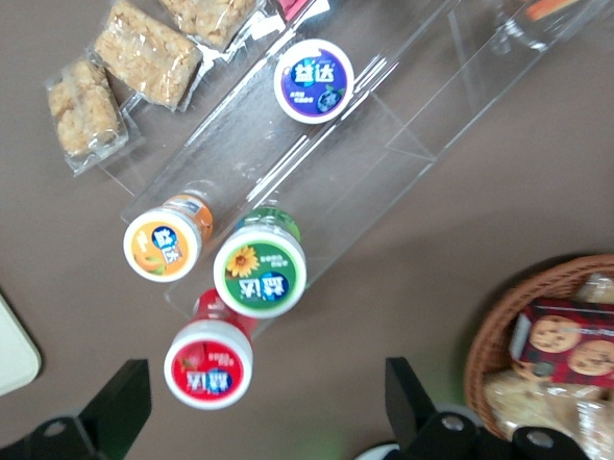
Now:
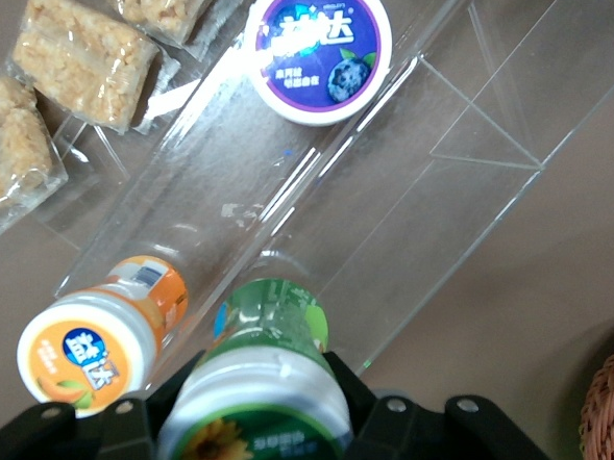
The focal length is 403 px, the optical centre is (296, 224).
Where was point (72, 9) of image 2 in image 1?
[145, 20]
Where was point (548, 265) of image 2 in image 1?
[461, 234]
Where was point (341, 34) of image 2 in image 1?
[327, 77]
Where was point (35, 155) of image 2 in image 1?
[110, 120]
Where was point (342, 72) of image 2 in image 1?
[325, 97]
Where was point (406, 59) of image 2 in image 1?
[362, 92]
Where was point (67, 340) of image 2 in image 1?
[155, 233]
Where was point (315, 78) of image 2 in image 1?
[311, 98]
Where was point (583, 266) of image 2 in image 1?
[485, 237]
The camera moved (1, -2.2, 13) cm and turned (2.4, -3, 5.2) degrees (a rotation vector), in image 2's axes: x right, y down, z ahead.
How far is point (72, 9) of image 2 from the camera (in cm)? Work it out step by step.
In image 1: (145, 20)
Lens distortion: small
Corrected for the turn = (145, 20) rotated by (-2.4, 3, -5.2) degrees = (155, 57)
Parallax in x = 155 - 72 = 83 px
Pixels from centre = 155 - 296 = -141 px
Depth = (focal length × move right - pixels from centre × move ahead) / parallax = (403 × 1 - (-141) × 13) / 83 = (403 - (-1833)) / 83 = 2236 / 83 = 26.9 cm
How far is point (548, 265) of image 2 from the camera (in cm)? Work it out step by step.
In image 1: (461, 234)
Lens distortion: small
Corrected for the turn = (461, 234) rotated by (-2.4, 3, -5.2) degrees = (487, 235)
Parallax in x = 487 - 548 = -61 px
Pixels from centre = 487 - 296 = 191 px
Depth = (focal length × move right - pixels from centre × move ahead) / parallax = (403 × 1 - 191 × 13) / (-61) = (403 - 2483) / (-61) = -2080 / (-61) = 34.1 cm
